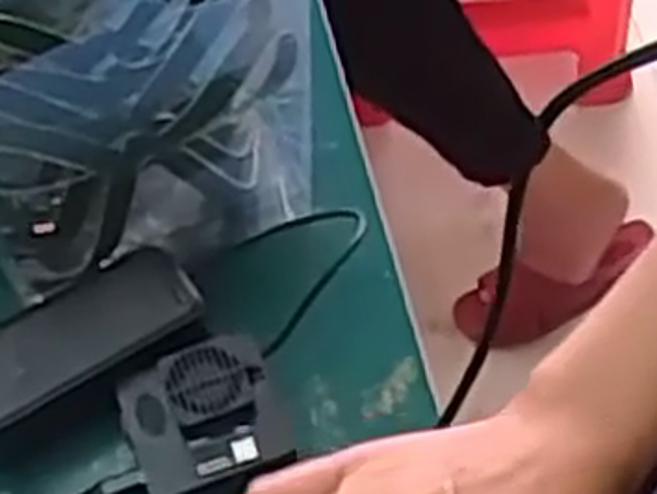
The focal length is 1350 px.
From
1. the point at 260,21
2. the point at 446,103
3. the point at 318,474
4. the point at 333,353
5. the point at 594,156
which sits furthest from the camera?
the point at 594,156

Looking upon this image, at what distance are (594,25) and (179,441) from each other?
3.613 ft

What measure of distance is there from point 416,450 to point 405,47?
3.331 ft

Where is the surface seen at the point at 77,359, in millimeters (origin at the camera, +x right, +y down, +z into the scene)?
(-128, 57, 684)

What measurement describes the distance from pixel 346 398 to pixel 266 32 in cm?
20.4

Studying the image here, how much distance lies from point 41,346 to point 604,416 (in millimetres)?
335

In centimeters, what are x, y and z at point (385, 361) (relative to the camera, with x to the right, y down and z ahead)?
(3.1, 6.2, 74.0)

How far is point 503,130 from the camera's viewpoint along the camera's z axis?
4.803 feet

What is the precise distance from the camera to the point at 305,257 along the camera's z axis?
73.9 centimetres

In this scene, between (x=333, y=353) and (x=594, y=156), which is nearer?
(x=333, y=353)

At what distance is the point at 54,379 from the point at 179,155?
0.132 meters

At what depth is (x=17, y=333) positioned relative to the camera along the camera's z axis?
2.265ft

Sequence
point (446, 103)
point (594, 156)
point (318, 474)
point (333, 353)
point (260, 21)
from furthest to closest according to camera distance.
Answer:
1. point (594, 156)
2. point (446, 103)
3. point (333, 353)
4. point (260, 21)
5. point (318, 474)

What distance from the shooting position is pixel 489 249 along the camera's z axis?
168.2 cm

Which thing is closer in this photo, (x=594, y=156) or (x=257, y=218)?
(x=257, y=218)

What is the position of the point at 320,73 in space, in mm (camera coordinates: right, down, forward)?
(-5, -99, 760)

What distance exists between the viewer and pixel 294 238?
745 millimetres

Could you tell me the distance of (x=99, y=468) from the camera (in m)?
0.714

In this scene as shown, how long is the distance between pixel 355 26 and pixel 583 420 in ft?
3.305

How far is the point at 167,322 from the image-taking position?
70.0 cm

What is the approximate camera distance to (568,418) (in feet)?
1.482

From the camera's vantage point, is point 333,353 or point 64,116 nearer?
point 64,116

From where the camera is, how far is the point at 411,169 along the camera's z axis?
1.634 metres
